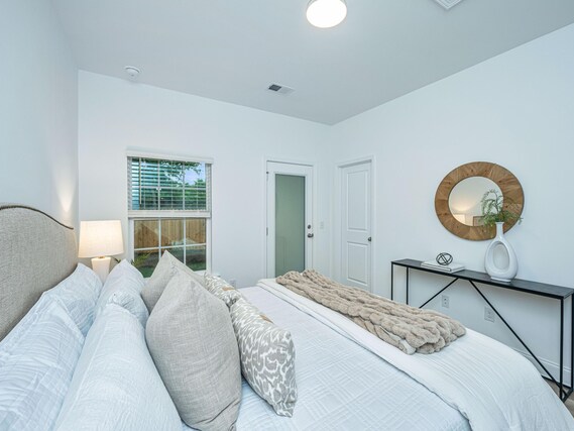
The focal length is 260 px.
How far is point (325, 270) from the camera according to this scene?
411 centimetres

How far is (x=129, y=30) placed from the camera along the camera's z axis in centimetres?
205

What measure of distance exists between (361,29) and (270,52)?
2.57ft

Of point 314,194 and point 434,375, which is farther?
point 314,194

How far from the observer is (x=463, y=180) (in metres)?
2.52

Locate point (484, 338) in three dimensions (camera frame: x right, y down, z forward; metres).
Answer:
(1.04, 0.64, 1.31)

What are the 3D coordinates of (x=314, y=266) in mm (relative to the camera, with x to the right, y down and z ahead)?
(433, 794, 3984)

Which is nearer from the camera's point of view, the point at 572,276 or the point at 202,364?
the point at 202,364

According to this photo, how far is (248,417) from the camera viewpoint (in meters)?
0.89

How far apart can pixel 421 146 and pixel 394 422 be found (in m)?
2.78

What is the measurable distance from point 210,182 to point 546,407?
323 cm

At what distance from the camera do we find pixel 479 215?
239cm

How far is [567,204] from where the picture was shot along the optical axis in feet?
6.22

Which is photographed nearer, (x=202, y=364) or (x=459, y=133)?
(x=202, y=364)

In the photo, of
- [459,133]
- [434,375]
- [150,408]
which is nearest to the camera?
[150,408]

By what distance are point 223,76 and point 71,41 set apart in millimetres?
1204

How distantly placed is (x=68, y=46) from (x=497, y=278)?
13.2 feet

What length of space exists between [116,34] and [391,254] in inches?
136

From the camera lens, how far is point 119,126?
277cm

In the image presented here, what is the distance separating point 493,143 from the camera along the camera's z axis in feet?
7.55

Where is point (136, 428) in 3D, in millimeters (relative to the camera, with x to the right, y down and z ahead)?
(-292, 416, 522)

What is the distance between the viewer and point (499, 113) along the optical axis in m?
2.26

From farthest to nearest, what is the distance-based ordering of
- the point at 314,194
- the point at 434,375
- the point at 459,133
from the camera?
the point at 314,194
the point at 459,133
the point at 434,375
